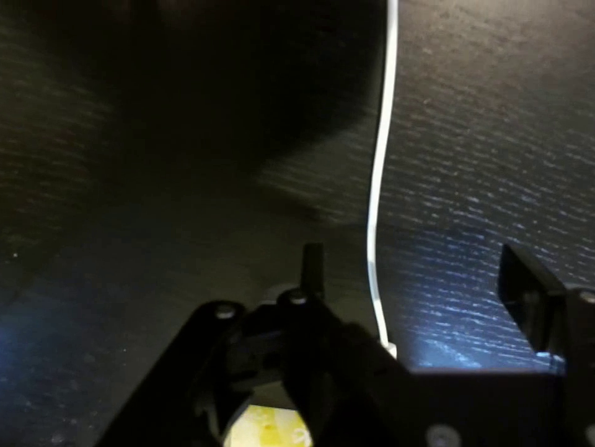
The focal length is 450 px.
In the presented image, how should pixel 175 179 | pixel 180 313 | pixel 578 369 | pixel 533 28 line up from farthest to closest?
pixel 180 313 → pixel 175 179 → pixel 533 28 → pixel 578 369

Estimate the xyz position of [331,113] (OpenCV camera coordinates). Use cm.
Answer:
(1.2, -3.9, 16.0)

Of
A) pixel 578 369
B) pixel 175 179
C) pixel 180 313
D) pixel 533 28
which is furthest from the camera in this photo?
pixel 180 313

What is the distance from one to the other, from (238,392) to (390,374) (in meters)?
0.048

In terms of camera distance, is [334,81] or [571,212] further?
[571,212]

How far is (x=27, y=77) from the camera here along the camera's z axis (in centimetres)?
15.7

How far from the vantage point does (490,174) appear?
16.9cm

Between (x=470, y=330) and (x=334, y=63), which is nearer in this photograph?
(x=334, y=63)

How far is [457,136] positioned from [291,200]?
0.066m

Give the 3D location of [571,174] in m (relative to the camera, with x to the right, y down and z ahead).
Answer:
(0.106, -0.019, 0.168)

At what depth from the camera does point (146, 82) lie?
0.157m

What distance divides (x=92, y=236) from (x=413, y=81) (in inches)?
5.35

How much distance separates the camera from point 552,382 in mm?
90

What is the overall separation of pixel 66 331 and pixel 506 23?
0.703ft

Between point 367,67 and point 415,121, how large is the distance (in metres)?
0.026

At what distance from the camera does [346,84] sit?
15.5 centimetres

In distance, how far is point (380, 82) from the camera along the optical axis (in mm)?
154

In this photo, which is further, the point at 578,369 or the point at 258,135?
the point at 258,135

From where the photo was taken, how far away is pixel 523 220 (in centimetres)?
17.9

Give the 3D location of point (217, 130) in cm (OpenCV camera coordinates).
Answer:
(-2.8, -3.3, 16.4)

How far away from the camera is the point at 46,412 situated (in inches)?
9.24

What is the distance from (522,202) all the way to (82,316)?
0.629 feet

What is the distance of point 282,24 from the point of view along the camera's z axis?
0.147 m
